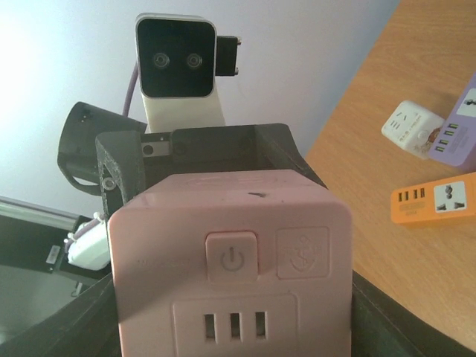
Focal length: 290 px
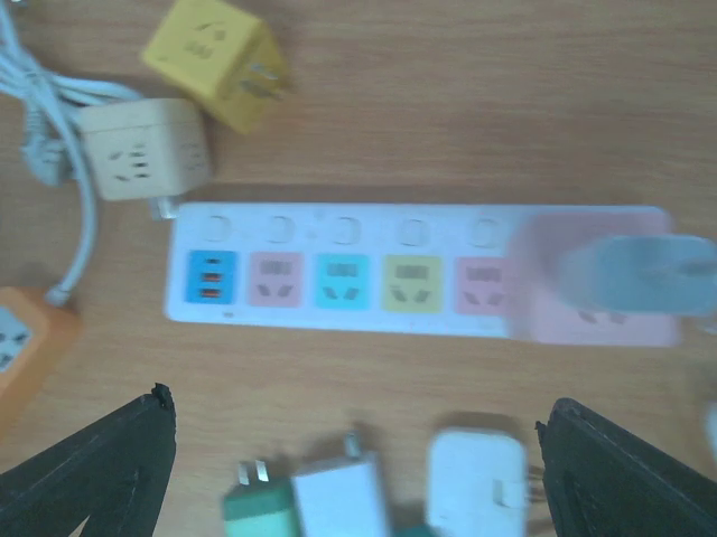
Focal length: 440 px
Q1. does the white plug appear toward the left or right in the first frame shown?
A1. right

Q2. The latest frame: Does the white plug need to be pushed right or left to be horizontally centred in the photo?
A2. right

